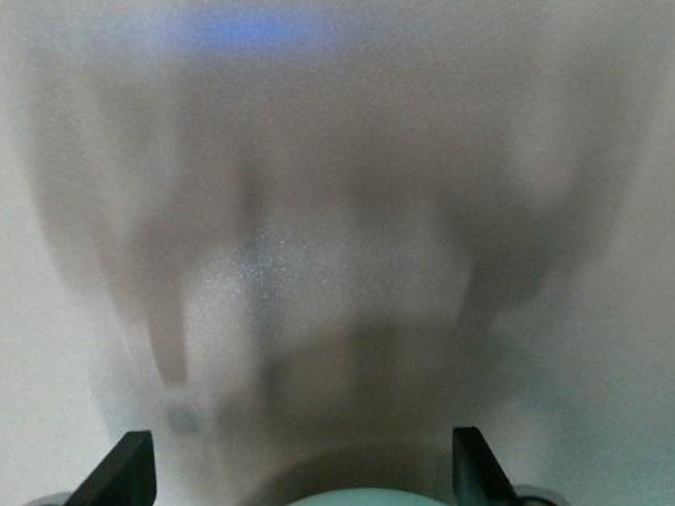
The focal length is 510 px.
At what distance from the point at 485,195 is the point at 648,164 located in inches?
1.76

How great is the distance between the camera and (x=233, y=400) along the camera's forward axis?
6.69 inches

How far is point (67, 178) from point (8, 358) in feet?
0.22

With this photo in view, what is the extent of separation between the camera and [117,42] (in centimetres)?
11.6

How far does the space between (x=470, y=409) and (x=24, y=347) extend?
0.482ft

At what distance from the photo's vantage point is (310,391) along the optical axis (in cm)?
16.9

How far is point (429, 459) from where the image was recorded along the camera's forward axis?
0.613ft

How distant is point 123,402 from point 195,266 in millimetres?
60

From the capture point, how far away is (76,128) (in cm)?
12.5

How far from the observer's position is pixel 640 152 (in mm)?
134

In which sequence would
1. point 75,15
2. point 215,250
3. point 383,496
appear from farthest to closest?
point 383,496
point 215,250
point 75,15

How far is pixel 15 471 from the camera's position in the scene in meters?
0.18

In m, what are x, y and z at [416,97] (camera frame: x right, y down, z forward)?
(0.020, -0.039, 0.125)

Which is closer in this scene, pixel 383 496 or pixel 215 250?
pixel 215 250

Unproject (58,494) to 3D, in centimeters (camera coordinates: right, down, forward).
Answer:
(-10.3, 8.9, 18.6)

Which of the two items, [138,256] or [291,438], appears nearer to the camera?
[138,256]

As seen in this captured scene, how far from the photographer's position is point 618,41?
12.0 cm

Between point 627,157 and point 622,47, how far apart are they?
29mm

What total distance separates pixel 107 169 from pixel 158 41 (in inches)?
1.41

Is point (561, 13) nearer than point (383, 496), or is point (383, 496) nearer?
point (561, 13)

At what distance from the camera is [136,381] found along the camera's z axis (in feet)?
0.54

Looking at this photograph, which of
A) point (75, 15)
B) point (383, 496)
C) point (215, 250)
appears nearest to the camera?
point (75, 15)

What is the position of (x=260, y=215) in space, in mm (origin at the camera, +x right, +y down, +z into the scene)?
(-21, -10, 138)
